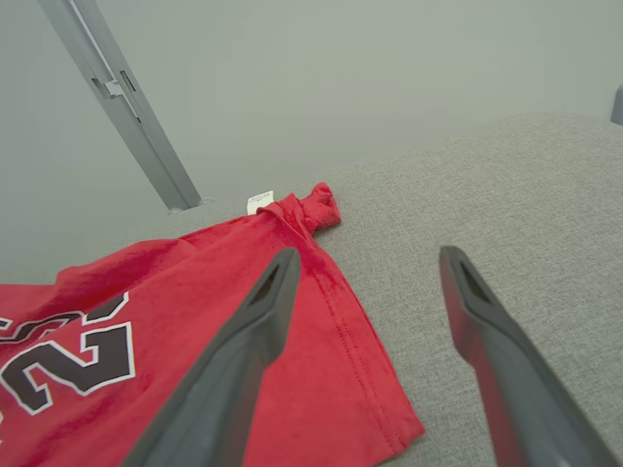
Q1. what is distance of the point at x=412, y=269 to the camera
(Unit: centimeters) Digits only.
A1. 23.5

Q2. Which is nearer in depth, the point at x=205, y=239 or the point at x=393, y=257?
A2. point at x=393, y=257

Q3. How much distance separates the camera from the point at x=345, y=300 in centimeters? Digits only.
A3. 22.5

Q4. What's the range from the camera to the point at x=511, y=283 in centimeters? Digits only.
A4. 20.4

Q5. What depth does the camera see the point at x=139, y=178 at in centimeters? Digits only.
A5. 72.5

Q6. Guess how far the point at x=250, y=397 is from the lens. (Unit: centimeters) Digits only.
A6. 7.5

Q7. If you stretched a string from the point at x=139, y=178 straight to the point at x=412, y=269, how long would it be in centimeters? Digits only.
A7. 64.6

